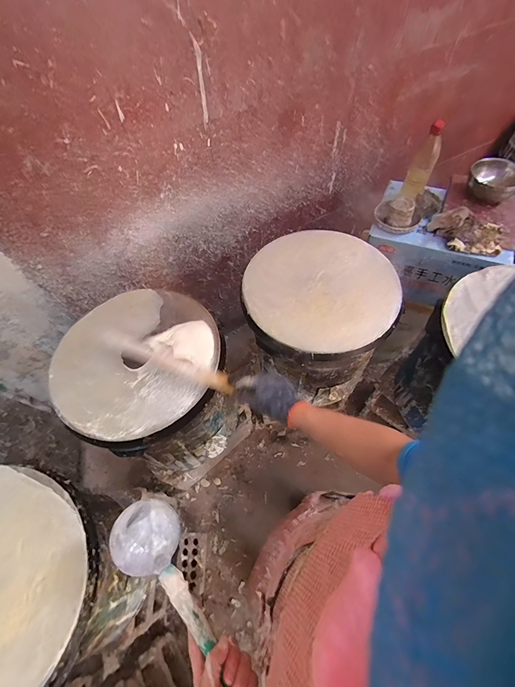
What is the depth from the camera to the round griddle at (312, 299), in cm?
81.5
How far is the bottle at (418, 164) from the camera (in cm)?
95.4
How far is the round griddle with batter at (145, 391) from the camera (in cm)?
72.8
